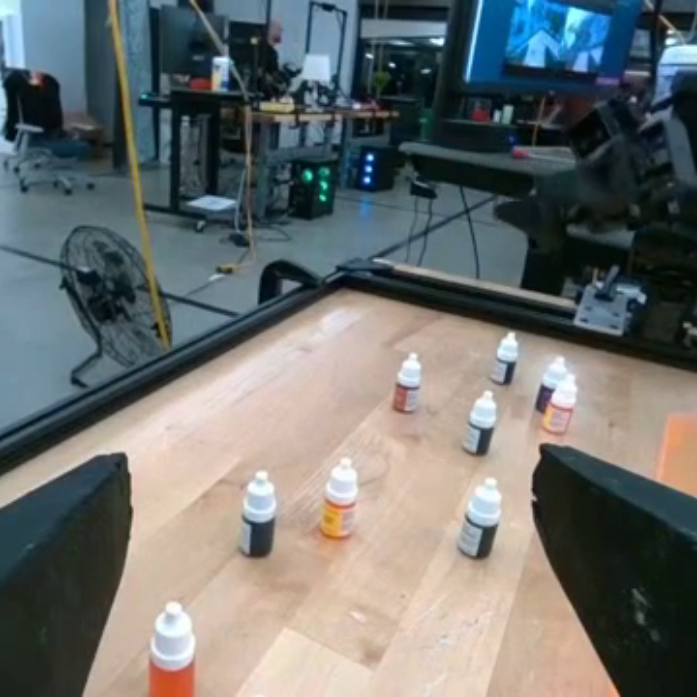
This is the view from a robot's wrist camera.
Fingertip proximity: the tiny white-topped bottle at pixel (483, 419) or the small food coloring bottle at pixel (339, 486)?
The small food coloring bottle.
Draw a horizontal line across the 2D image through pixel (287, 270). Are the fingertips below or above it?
Below.
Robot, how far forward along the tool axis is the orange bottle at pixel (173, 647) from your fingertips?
Around 0.100 meters.
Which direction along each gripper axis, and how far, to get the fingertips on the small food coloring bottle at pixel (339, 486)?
0.029 meters to the right; 0.139 meters down; 0.217 meters forward.
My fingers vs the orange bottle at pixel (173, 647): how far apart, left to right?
0.050 meters to the left.
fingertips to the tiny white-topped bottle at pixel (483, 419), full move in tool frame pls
0.144 meters to the right; 0.145 meters down; 0.319 meters forward.
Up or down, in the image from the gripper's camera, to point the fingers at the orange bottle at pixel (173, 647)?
Down.
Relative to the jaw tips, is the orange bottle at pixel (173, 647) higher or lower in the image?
Lower.
